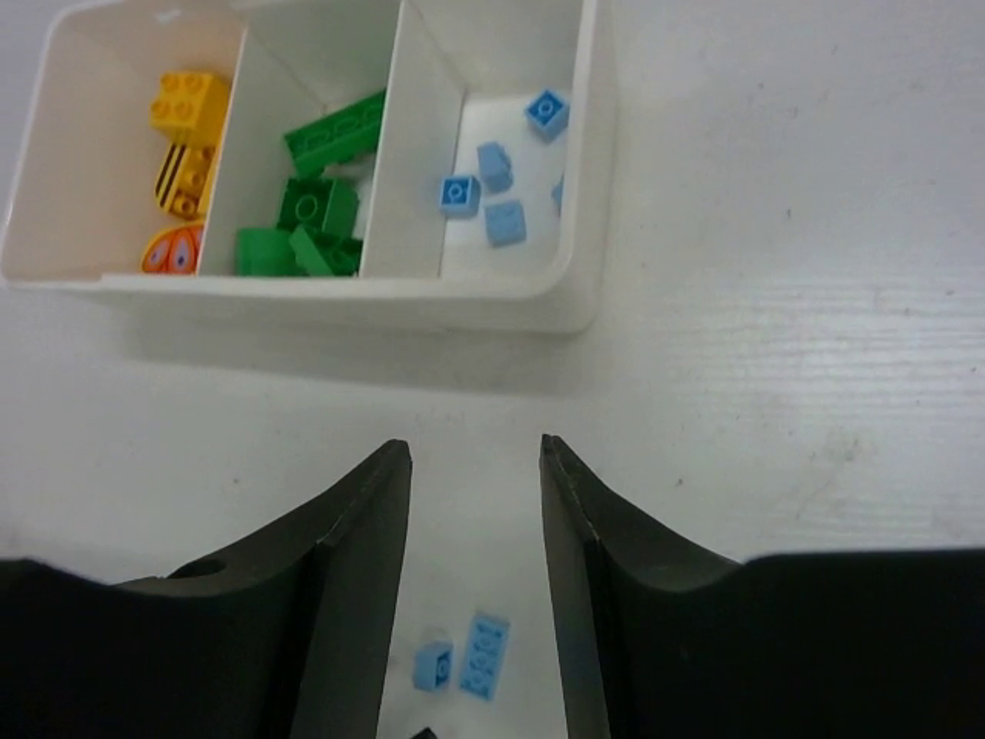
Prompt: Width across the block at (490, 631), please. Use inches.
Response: Roughly 0.6 in

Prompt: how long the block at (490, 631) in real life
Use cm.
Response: Roughly 3.3 cm

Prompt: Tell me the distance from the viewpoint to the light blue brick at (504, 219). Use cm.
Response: Roughly 27.9 cm

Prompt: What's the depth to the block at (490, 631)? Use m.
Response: Roughly 0.259 m

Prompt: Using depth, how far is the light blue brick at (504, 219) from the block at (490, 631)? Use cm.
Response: Roughly 18.2 cm

